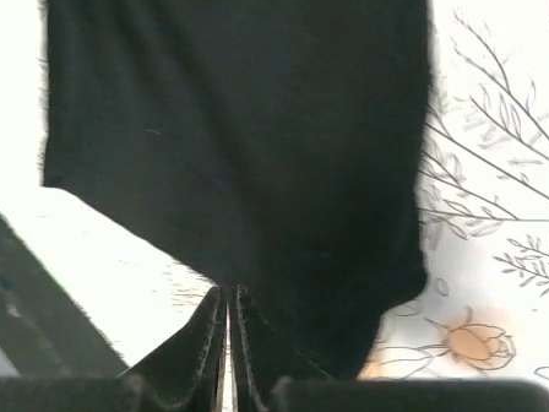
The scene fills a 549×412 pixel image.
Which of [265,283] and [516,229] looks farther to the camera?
[265,283]

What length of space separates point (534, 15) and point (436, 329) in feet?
0.32

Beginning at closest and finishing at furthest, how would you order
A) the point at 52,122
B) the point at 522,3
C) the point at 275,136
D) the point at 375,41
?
the point at 522,3, the point at 375,41, the point at 275,136, the point at 52,122

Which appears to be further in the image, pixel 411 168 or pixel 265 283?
pixel 265 283

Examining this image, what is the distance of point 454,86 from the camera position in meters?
0.15

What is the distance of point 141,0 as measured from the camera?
0.20 meters

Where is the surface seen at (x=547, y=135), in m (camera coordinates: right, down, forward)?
(0.073, -0.019, 0.138)

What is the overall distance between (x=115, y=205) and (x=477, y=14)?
175 millimetres

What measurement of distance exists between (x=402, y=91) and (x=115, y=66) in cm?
12.6

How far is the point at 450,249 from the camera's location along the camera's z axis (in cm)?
15.7

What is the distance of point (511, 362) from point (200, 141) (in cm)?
13.4

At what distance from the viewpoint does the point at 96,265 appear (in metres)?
0.26

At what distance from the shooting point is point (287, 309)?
0.20 m

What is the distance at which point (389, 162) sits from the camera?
161 mm

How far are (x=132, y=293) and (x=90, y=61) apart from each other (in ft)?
0.39

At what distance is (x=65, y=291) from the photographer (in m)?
0.29

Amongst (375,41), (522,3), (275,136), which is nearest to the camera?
(522,3)

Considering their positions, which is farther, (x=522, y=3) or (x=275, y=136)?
(x=275, y=136)

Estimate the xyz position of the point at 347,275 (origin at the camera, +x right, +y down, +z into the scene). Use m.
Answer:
(0.026, 0.025, 0.177)

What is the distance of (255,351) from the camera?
0.09 metres

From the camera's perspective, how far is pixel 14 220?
0.987 ft

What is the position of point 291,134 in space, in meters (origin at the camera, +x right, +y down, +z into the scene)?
(0.006, -0.026, 0.177)

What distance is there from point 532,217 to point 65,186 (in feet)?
0.72
